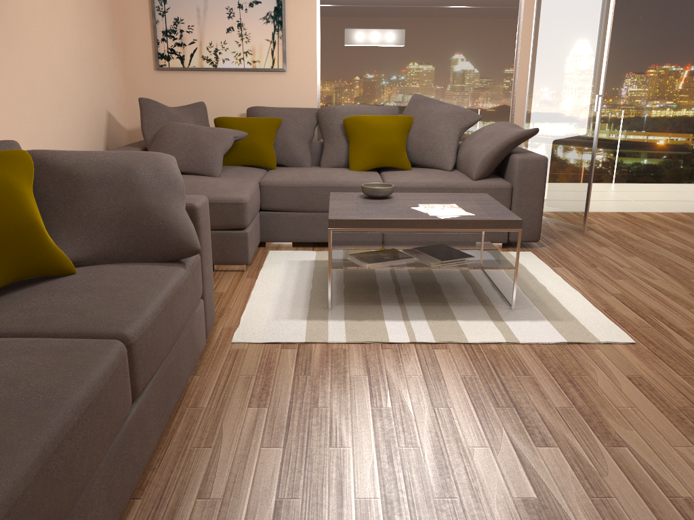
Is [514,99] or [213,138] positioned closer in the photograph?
[213,138]

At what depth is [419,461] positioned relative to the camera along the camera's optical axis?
2.16 m

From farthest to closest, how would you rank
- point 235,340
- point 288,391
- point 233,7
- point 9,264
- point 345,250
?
point 233,7
point 345,250
point 235,340
point 288,391
point 9,264

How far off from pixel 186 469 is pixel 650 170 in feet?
31.0

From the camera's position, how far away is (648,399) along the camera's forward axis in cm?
259

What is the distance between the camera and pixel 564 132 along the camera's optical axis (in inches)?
222

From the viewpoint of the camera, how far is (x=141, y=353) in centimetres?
195

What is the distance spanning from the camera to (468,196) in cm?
414

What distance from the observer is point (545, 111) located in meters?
5.81

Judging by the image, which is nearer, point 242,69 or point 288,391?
point 288,391

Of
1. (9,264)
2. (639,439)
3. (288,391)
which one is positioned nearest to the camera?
(9,264)

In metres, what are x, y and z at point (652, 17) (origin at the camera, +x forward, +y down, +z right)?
(9.00, -3.63, 4.58)

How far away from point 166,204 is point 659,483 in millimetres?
2189

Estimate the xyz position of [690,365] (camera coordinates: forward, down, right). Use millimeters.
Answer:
(2917, 511, 1666)

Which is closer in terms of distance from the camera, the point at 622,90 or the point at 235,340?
the point at 235,340

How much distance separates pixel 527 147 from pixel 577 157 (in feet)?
2.16

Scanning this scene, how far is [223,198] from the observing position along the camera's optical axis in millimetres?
4134

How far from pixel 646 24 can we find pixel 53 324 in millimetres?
9743

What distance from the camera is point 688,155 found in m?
9.34

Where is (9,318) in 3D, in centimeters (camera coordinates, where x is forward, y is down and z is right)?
(195, 19, -109)

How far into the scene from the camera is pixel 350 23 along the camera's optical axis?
581 centimetres

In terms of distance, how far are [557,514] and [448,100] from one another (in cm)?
480

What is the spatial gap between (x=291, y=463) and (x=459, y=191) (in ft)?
10.2
